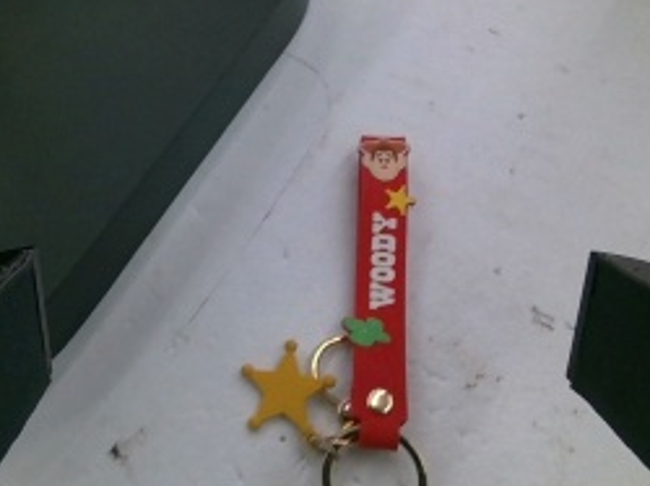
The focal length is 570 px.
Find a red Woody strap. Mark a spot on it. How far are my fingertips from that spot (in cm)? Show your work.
Where the fingertips would meet: pixel (300, 279), depth ≈ 11.4 cm
Red Woody strap: pixel (375, 326), depth ≈ 18.1 cm
Forward = object depth - fingertip depth = 18.1 - 11.4 = 6.7 cm
Right of the fingertips ≈ 3.0 cm
Down from the fingertips ≈ 2.0 cm
Total distance = √(forward² + right² + down²) = √(6.7² + 3.0² + 2.0²) = 7.6 cm
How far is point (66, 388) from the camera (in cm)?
18.6
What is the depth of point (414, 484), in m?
0.17
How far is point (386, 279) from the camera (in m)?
0.19
